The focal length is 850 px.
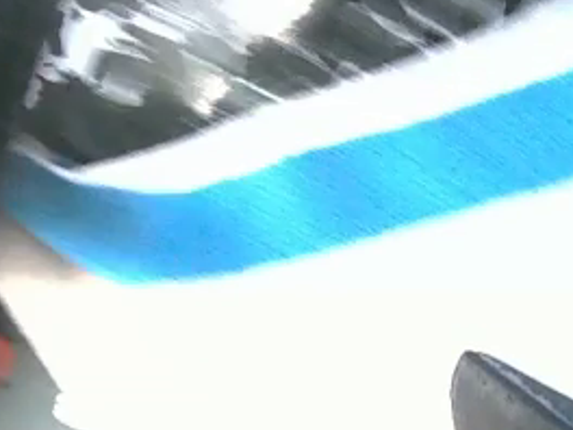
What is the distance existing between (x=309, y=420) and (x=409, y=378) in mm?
41

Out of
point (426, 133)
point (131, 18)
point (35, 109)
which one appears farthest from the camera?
point (35, 109)

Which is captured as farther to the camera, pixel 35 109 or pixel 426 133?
pixel 35 109

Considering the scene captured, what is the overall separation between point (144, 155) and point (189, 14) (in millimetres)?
54

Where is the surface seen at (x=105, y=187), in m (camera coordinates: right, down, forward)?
(-0.068, -0.010, 0.315)

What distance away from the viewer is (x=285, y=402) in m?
0.317

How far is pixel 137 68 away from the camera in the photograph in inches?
12.07

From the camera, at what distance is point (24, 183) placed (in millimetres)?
322

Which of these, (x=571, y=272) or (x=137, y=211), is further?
(x=137, y=211)

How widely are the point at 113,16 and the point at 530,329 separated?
18.1 centimetres

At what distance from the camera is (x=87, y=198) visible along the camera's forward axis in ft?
1.032

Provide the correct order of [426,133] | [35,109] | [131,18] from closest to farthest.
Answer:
[426,133] → [131,18] → [35,109]

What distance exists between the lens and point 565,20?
10.39 inches

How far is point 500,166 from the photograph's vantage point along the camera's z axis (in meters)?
0.275

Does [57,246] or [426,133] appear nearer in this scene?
[426,133]

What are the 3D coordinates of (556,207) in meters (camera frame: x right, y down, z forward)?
(0.085, -0.002, 0.278)

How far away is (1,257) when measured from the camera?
0.328 m

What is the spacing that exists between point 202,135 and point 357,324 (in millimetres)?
87

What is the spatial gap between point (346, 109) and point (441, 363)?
9.5 cm

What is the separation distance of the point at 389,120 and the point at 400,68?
17 millimetres

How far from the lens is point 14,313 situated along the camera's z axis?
1.108 ft

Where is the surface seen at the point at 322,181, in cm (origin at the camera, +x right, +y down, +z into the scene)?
(1.2, -1.1, 29.1)

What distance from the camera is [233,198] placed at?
0.301 meters
